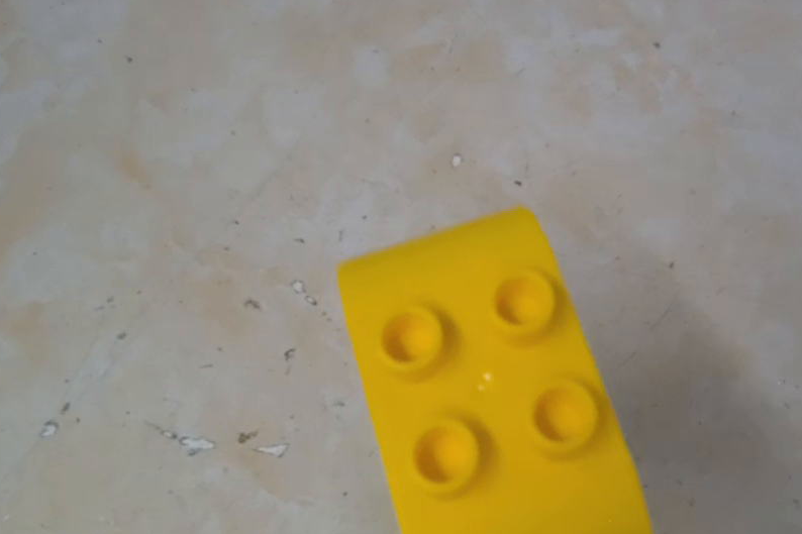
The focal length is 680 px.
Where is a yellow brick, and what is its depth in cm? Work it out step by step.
Position in the image: (502, 447)
Endpoints: (384, 469), (607, 400)
Apparent size = sqrt((607 - 384)^2 + (469 - 400)^2) = 233 px
True size: about 2.9 cm
Distance = focal length * true size / apparent size = 680 * 2.9 / 233 = 8.5 cm
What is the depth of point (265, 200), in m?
0.212
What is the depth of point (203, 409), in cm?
18.9
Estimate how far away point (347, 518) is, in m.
0.178
